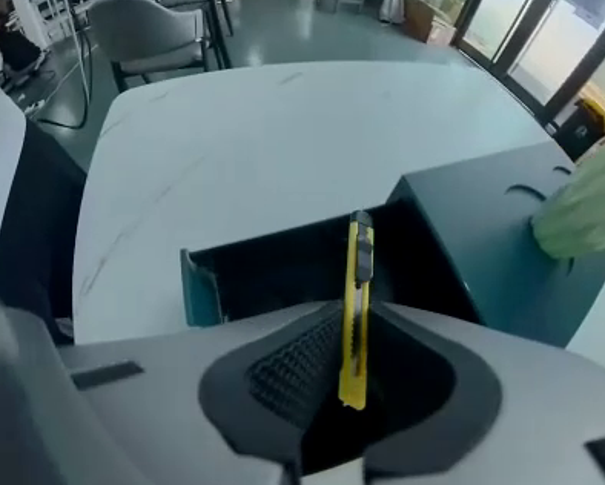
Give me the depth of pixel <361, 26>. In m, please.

around 1.862 metres

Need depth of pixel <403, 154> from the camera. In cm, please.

around 22.9 centimetres

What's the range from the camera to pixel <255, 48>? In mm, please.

around 1598 millimetres

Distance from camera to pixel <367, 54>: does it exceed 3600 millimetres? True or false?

false

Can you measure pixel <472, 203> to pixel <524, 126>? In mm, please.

around 348 millimetres

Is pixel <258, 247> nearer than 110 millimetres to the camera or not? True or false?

false

